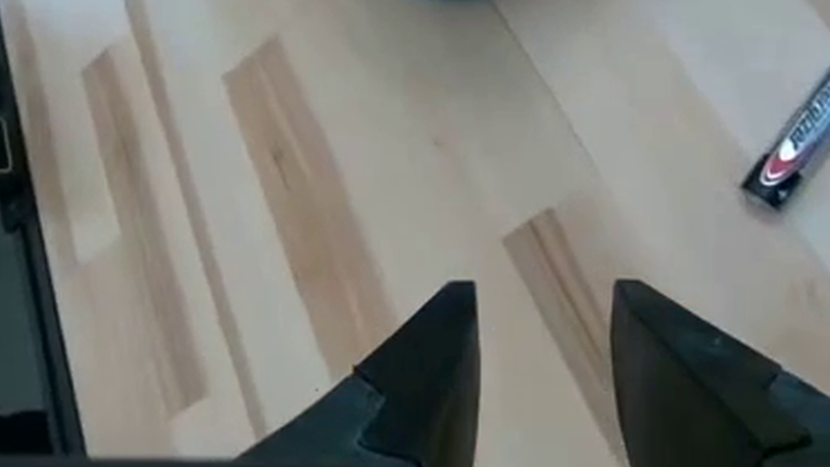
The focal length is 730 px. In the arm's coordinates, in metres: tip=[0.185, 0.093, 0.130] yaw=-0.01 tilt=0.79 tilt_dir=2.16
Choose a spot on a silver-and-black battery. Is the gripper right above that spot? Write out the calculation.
Silver-and-black battery: at (802, 136)
Going straight down, the gripper lands at: (720, 357)
Offset right in the image ≈ 0.031 m
Offset up in the image ≈ 0.063 m
Image right, in the arm's axes = (cos(yaw), sin(yaw)) = (cos(-0.01), sin(-0.01)) = (1.000, -0.010)
Image up, in the arm's axes = (-sin(yaw), cos(yaw)) = (0.010, 1.000)
Move = offset right × image right + offset up × image up = 0.031 × (1.000, -0.010) + 0.063 × (0.010, 1.000) = (0.032, 0.063) m
Target = tip + move = (0.185, 0.093) + (0.032, 0.063) = (0.217, 0.156) m
Distance to move = √(0.032² + 0.063²) = 0.071 m
Lined up (within 0.02 m)? 0.071 ≥ 0.02, so no
